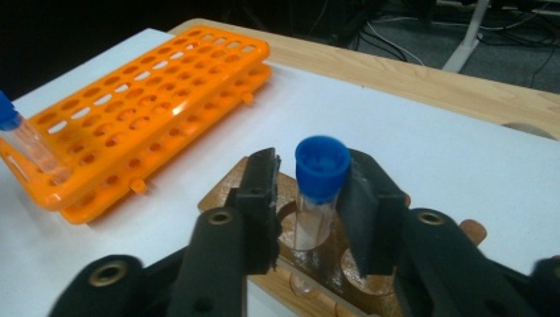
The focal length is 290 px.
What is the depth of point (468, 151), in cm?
23.3
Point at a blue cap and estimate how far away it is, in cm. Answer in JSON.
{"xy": [321, 152], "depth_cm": 7.6}
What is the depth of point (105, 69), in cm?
41.5
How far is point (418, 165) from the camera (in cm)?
23.0
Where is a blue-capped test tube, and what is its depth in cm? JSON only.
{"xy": [17, 132], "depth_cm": 17.3}
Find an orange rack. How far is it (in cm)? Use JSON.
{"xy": [119, 127], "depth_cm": 23.6}
